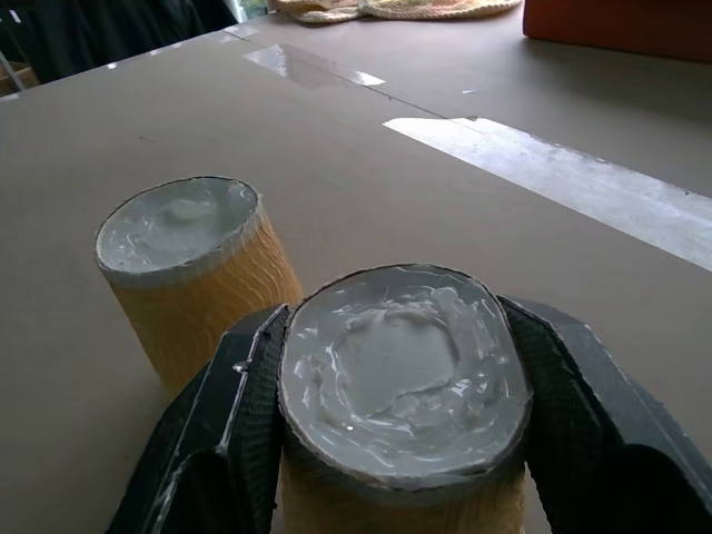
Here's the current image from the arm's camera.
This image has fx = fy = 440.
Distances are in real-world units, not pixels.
point [353, 350] to point [137, 218] dist:
0.10 metres
est. distance point [700, 256] to point [211, 300]:
0.21 metres
distance between point [528, 198] and point [661, 244]:
0.07 metres
further back: point [661, 244] or point [137, 218]:
point [661, 244]
point [211, 300] distance from lens:
0.14 metres
